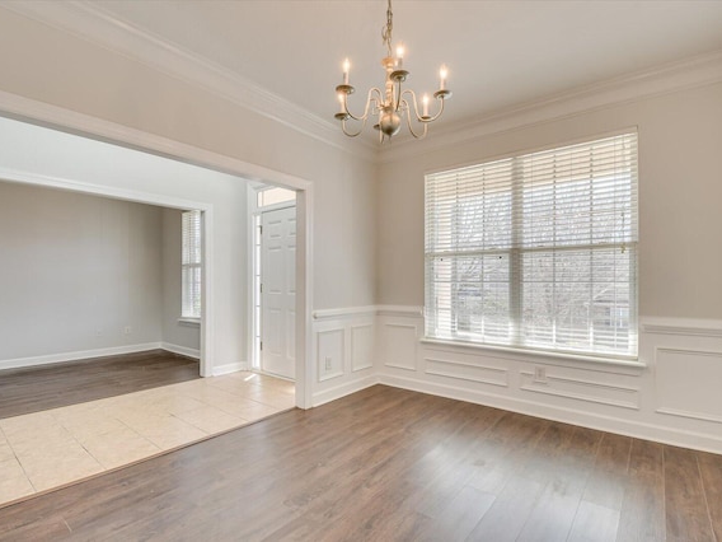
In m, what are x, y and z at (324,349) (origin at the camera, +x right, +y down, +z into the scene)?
(-0.37, 0.82, 3.89)

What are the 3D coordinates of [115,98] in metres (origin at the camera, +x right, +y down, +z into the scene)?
(-1.57, -1.10, 2.41)

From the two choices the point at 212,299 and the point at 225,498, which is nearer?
the point at 225,498

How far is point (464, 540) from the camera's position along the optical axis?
1.80 meters

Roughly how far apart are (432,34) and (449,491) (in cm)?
291

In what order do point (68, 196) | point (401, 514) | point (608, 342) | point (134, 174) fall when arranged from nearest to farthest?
point (401, 514) → point (608, 342) → point (134, 174) → point (68, 196)

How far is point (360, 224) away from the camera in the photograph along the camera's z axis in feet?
14.3

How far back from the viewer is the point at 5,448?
289cm

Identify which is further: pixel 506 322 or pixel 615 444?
pixel 506 322

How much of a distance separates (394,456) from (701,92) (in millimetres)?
3533

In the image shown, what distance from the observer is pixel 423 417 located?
11.1 ft

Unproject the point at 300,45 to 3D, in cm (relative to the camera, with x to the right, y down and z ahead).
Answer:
(-41, -157, 258)

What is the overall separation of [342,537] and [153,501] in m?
1.16

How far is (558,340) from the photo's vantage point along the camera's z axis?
10.8ft

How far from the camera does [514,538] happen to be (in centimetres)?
181

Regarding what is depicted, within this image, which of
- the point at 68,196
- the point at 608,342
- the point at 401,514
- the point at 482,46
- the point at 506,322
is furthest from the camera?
the point at 68,196

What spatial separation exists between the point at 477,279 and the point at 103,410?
156 inches

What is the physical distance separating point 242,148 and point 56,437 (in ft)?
9.23

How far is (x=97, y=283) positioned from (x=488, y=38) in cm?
682

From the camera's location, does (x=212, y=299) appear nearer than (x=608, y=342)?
No

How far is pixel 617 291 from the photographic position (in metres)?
3.01

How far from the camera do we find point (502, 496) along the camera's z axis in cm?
215

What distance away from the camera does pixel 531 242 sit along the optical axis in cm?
344
